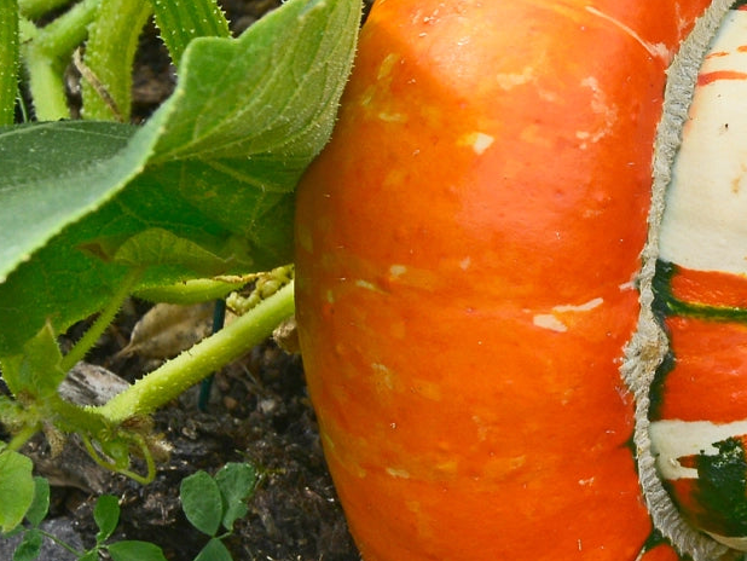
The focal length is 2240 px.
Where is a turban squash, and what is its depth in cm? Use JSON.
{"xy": [652, 237], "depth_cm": 54.8}
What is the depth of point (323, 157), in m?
0.553
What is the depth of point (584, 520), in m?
0.552
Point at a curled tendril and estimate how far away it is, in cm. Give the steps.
Position in the image: (122, 456)
Opposite edges: (81, 441), (155, 466)
Span in the image = sqrt((155 - 81)**2 + (466 - 441)**2) = 78 px
True span ~ 2.1 cm
Depth = focal length * true span / span in the image = 2240 * 2.1 / 78 = 60.3 cm
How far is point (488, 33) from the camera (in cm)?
54.0
